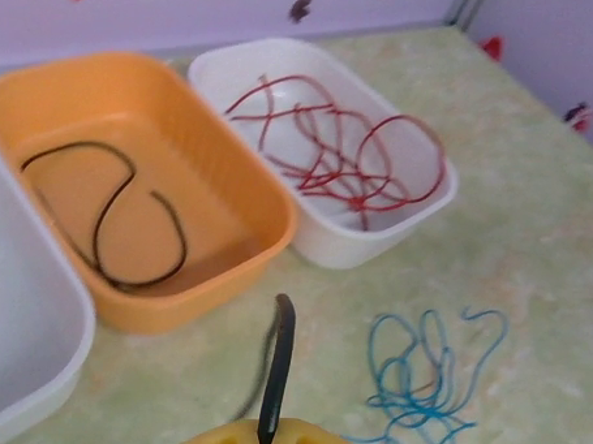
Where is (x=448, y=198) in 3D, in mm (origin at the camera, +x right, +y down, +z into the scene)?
(126, -19, 438)

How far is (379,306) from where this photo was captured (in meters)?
0.43

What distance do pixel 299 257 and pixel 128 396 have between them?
7.14 inches

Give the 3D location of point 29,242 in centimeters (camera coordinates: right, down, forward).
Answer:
(-17.9, 1.4, 33.0)

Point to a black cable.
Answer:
(279, 362)

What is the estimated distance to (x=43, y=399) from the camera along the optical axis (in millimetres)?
245

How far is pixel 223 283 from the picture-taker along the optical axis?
325 millimetres

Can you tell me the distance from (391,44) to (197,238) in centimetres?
45.3

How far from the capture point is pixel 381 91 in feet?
2.10

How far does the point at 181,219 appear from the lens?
0.42 m

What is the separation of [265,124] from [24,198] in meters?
0.27

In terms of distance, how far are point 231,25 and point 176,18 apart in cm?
7.5

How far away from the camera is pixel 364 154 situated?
0.52 m

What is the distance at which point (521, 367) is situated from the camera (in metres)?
0.43

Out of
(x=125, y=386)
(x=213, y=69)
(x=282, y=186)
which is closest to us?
(x=125, y=386)

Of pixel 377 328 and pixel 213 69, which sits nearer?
pixel 377 328

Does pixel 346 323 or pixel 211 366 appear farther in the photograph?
pixel 346 323

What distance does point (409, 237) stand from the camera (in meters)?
0.49
